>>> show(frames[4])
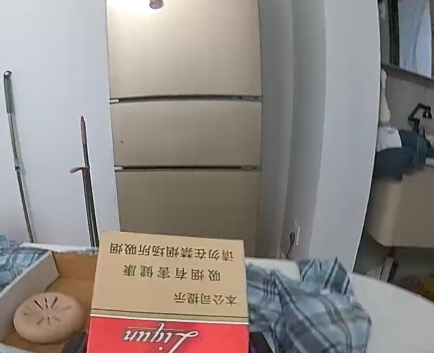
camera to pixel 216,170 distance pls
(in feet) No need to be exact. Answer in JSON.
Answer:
{"result_ft": 4}
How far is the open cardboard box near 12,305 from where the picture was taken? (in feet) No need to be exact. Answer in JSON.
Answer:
{"result_ft": 1}
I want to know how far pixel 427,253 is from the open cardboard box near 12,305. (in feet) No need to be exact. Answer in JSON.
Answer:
{"result_ft": 7}
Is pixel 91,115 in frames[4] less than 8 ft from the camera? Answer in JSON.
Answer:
{"result": true}
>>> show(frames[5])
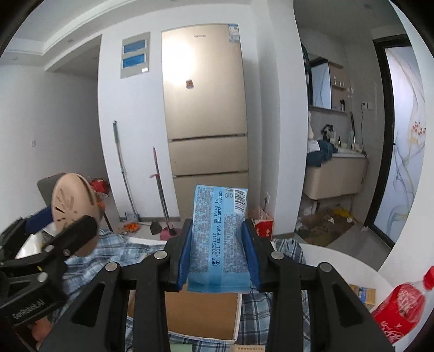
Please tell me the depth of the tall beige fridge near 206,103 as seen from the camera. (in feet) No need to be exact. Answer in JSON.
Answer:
{"result_ft": 3}
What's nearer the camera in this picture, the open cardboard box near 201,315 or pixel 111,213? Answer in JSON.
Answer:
{"result": "open cardboard box near 201,315"}
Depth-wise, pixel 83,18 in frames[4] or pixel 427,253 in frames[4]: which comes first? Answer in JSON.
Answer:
{"result": "pixel 83,18 in frames[4]"}
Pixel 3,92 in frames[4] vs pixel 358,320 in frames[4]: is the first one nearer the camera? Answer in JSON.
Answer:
{"result": false}
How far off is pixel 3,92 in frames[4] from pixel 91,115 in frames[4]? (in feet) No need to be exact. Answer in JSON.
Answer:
{"result_ft": 2}
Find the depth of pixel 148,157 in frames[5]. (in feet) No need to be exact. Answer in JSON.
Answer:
{"result_ft": 5}
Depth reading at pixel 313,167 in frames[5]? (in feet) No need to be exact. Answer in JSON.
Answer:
{"result_ft": 4}
